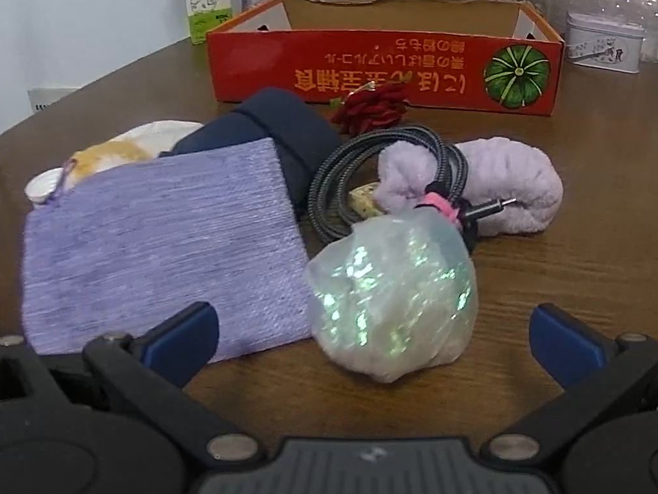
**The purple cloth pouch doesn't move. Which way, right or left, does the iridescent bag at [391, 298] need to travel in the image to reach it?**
left

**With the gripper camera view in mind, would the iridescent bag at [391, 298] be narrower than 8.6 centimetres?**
yes

